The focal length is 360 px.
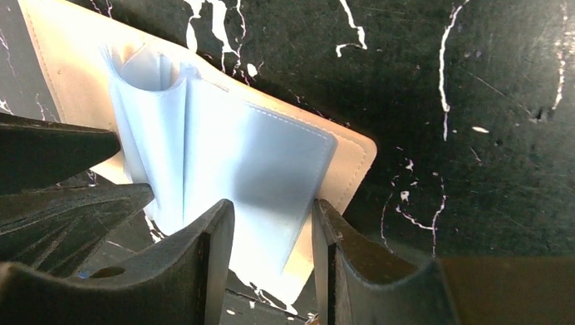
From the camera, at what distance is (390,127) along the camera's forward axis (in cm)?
12.1

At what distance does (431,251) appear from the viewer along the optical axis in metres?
0.141

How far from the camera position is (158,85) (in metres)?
0.148

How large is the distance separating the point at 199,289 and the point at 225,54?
85 mm

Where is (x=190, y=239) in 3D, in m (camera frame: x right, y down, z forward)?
(-0.026, 0.021, 0.096)

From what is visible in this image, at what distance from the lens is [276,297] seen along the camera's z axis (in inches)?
8.06

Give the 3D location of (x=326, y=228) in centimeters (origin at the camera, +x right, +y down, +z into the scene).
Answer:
(1.2, 1.9, 10.7)

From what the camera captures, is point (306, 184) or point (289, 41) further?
point (306, 184)

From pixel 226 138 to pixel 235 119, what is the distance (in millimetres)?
11

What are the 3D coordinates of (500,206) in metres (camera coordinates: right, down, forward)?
(0.071, 0.015, 0.119)

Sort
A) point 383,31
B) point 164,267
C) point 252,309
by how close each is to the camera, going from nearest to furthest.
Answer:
point 164,267, point 383,31, point 252,309

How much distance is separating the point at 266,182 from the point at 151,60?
6.8 cm

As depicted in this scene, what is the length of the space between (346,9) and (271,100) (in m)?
0.042

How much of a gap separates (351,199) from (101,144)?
125 millimetres

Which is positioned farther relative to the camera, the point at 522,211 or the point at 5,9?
the point at 5,9

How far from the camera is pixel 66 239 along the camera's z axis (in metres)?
0.144

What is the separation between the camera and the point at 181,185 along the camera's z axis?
0.173 metres

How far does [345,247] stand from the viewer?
9.0 centimetres

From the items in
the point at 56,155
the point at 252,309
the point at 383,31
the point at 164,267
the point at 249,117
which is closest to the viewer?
the point at 164,267

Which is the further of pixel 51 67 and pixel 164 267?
pixel 51 67

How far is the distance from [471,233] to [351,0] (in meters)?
0.091

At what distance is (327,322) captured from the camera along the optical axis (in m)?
0.093

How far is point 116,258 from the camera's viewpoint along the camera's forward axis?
280 mm
